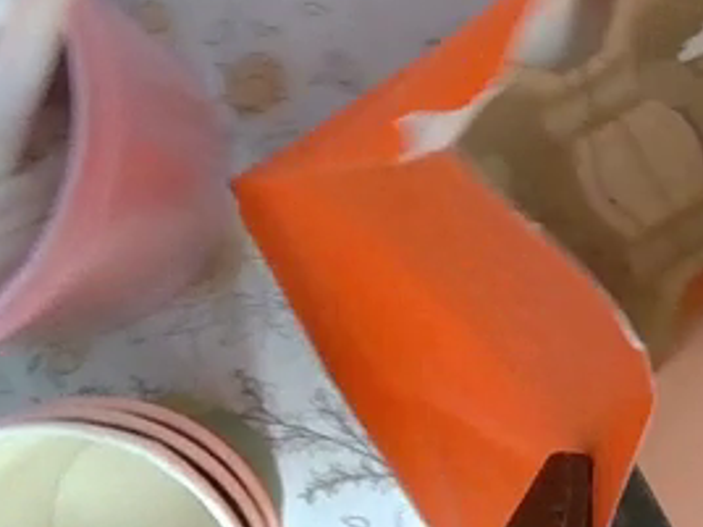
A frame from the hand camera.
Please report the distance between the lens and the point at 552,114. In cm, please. I'd say 33.6 cm.
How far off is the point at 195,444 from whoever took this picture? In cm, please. Maybe 26.7 cm.
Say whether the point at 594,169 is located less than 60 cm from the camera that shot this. Yes
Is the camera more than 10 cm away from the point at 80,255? Yes
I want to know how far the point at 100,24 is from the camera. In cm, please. 25.6 cm or so.
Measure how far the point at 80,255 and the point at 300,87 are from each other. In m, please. 0.153 m
